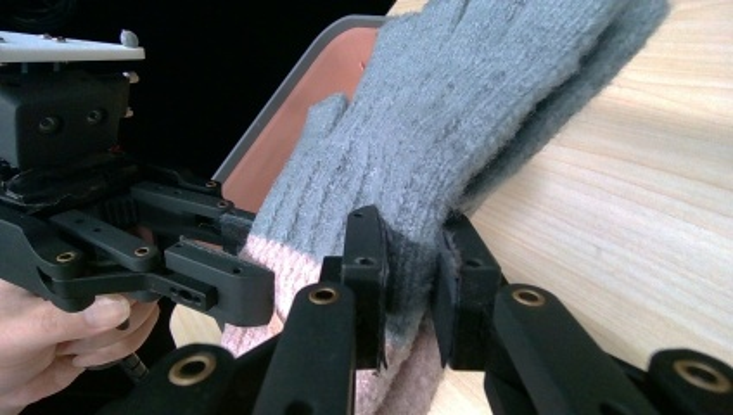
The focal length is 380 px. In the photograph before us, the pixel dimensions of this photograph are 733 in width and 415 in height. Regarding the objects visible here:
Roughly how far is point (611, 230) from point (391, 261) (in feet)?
0.65

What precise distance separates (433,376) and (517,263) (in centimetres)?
17.7

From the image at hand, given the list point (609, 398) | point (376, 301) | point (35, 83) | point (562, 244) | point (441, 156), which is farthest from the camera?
point (562, 244)

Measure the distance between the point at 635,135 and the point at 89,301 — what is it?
0.31 m

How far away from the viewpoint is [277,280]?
129 mm

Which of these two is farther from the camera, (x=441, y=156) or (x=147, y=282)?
(x=147, y=282)

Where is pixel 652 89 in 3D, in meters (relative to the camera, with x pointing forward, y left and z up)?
(0.252, -0.193, 0.080)

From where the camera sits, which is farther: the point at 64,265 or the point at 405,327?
the point at 64,265

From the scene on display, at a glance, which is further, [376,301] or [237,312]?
[237,312]

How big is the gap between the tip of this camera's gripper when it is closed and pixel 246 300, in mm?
60

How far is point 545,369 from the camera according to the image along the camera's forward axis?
50 mm

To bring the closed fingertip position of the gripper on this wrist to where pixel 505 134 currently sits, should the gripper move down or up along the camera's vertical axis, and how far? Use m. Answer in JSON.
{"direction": "up", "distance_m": 0.024}

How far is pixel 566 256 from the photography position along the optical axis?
237 millimetres

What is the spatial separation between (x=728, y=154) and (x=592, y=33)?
202mm

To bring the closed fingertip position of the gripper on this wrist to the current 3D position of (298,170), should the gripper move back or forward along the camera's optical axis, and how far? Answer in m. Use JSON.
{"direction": "forward", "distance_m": 0.033}

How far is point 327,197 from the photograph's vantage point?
0.13m

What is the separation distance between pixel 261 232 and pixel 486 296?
0.09 m

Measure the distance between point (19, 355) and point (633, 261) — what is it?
1.015ft

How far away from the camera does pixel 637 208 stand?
225 millimetres

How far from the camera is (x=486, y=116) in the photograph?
9.1cm

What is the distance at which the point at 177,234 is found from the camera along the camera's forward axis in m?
0.18

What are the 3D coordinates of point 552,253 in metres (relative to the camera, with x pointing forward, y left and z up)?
(0.242, -0.120, -0.030)

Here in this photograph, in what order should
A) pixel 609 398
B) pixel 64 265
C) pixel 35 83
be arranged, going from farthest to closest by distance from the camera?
1. pixel 35 83
2. pixel 64 265
3. pixel 609 398

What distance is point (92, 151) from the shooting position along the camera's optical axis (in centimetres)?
17.6

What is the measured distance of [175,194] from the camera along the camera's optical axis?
0.18 metres

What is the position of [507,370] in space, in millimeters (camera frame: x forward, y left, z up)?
(64, -24, -28)

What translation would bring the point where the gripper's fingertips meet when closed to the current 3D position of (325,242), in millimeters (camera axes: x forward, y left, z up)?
(3, 21, -4)
